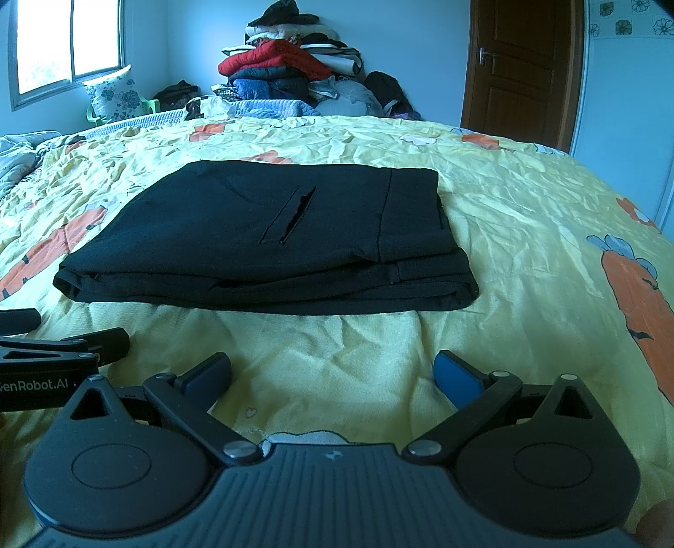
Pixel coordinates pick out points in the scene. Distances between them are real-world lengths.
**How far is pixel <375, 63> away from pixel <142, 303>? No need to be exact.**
238cm

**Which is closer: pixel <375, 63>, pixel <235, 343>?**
pixel <235, 343>

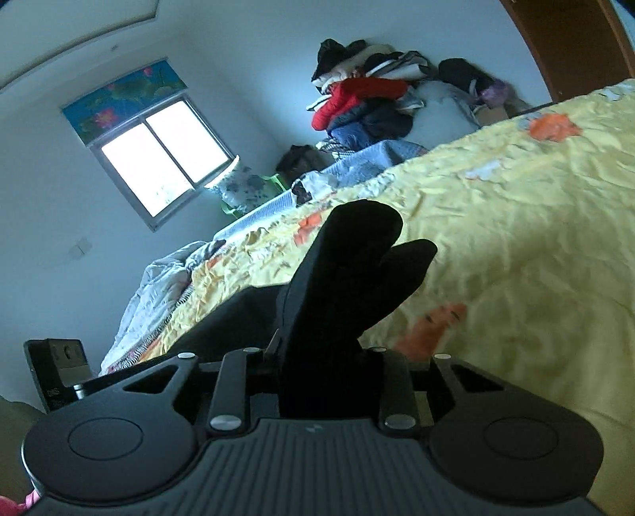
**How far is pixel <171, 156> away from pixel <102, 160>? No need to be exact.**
63cm

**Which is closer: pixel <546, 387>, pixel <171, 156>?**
pixel <546, 387>

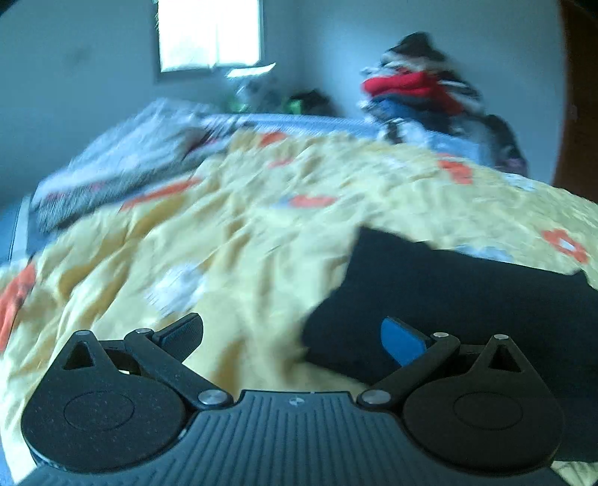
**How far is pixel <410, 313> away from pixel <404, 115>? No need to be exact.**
165cm

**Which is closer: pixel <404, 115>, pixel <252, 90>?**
pixel <404, 115>

